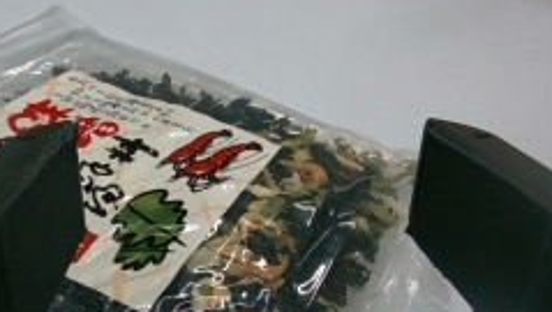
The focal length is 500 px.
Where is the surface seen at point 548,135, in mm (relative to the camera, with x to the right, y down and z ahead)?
(146, -11, 290)

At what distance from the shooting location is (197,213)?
0.180 m

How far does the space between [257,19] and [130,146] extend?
172 mm

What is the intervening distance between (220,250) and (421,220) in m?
0.079

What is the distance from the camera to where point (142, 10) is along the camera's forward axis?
33.6cm

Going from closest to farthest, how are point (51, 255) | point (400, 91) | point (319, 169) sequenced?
point (51, 255), point (319, 169), point (400, 91)

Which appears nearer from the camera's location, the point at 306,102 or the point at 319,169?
the point at 319,169

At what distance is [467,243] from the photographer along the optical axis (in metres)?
0.096

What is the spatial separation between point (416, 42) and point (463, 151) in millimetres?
267

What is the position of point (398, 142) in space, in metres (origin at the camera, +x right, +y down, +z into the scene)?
(0.061, -0.007, 0.266)

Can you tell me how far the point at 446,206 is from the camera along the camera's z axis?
0.102 m

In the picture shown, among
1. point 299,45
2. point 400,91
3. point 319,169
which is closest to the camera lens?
point 319,169

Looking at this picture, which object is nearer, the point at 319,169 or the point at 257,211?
the point at 257,211

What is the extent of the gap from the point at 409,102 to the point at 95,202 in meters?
0.187

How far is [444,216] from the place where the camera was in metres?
0.103

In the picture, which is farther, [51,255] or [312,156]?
[312,156]

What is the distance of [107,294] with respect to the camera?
0.500 feet

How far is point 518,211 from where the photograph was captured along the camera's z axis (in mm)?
85

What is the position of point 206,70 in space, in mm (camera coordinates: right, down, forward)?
(-41, -50, 293)

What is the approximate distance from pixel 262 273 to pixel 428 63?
213 mm

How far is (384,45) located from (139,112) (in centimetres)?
18.0

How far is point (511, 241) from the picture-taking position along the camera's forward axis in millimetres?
86

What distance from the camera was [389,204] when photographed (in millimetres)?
214
